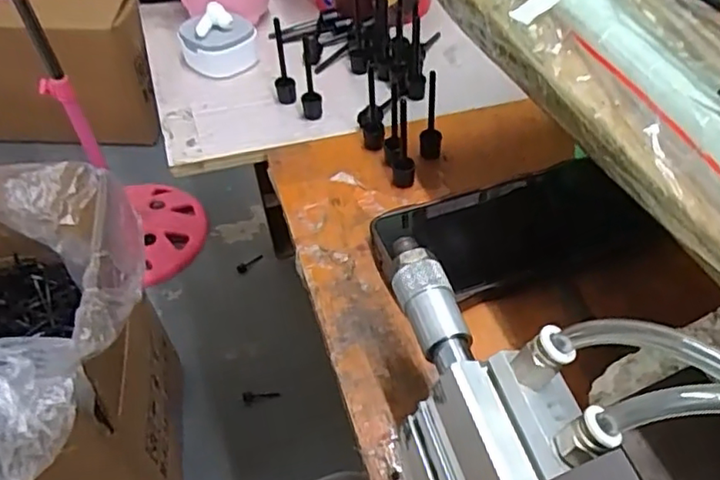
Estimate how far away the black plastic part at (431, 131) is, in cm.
41.0
